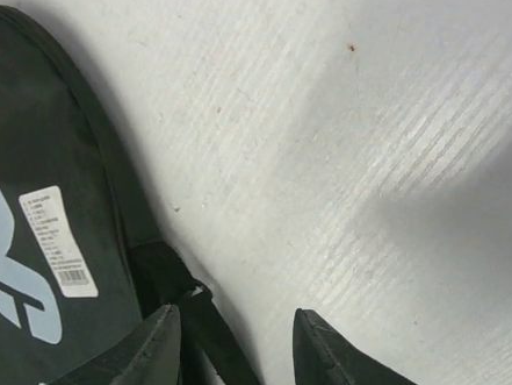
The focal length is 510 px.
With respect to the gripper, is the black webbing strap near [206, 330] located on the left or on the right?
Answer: left
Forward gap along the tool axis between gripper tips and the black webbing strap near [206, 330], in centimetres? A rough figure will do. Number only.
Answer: 4
